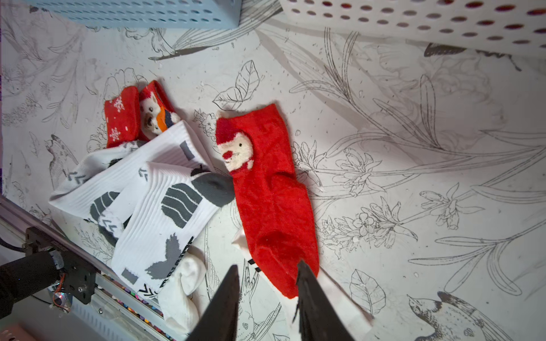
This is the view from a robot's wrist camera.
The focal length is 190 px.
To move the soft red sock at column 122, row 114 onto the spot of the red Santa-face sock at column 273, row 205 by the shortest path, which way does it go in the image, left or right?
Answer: right
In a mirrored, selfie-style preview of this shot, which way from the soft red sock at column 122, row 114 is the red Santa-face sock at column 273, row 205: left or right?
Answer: left
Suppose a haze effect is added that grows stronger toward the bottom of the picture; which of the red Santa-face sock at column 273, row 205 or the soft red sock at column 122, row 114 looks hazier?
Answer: the red Santa-face sock
